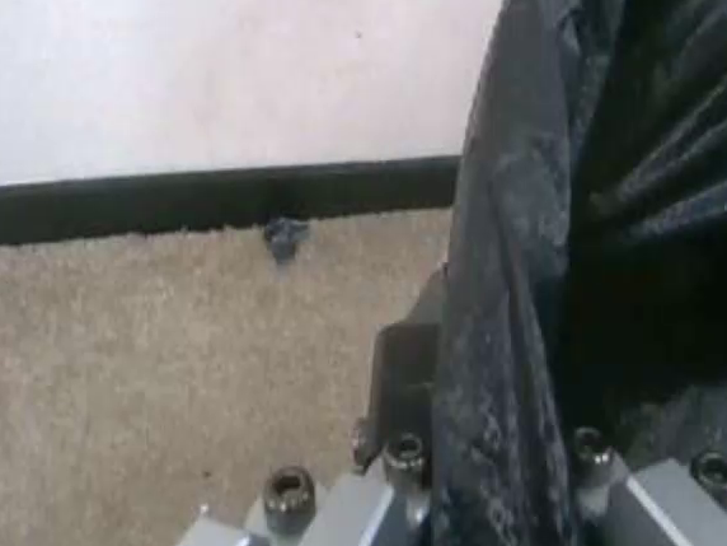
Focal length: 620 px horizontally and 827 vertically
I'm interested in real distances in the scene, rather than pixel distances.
- Distance (the spot at [516, 35], the spot at [329, 411]): 18.6 inches
- dist the spot at [581, 23] to the spot at [287, 164]: 20.6 inches
- the spot at [431, 187] vs the spot at [329, 411] closest: the spot at [329, 411]
- camera-to-spot at [111, 262] distance: 24.2 inches
- the spot at [188, 255] distance from lens: 24.8 inches
